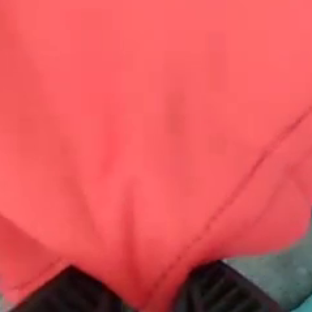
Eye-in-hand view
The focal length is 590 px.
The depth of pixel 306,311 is 19.5 cm.
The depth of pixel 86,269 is 12.2 cm.
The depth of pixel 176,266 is 13.0 cm.
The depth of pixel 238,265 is 19.7 cm.
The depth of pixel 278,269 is 20.1 cm.
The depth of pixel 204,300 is 11.1 cm.
